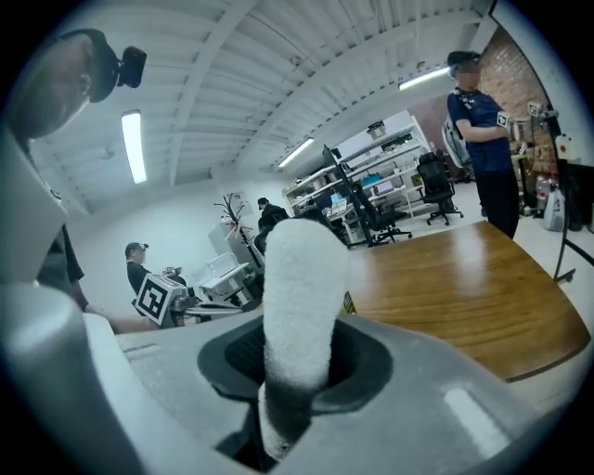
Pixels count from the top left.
Input: What's the as-the-crow-flies distance from pixel (375, 163) to pixel (337, 136)? Answer in metres. Round it.
Output: 1.4 m.
Input: What's the as-the-crow-flies distance from pixel (250, 172) to pixel (256, 173)? Answer in metres. Round it.
Output: 0.2 m.
Input: What's the as-the-crow-flies distance from pixel (220, 224) to pixel (374, 138)? Answer in metres. Round it.
Output: 3.6 m.
Input: Please tell me the depth of pixel (220, 224) as seen from the camera. Answer in metres. Round it.
Output: 2.1 m.
Input: camera distance: pixel (375, 163) less than pixel (256, 173)? Yes or no?
Output: Yes.
Input: Estimate depth: pixel (227, 158). Answer in metres. Round it.
Output: 2.7 m.
Input: Pixel (337, 136) is further than pixel (374, 138) by how much? Answer in metres. Round it.
Output: 0.8 m.
Input: Can you tell how far pixel (250, 172) is from the camera? Answer in metres. Round it.
Output: 3.4 m.
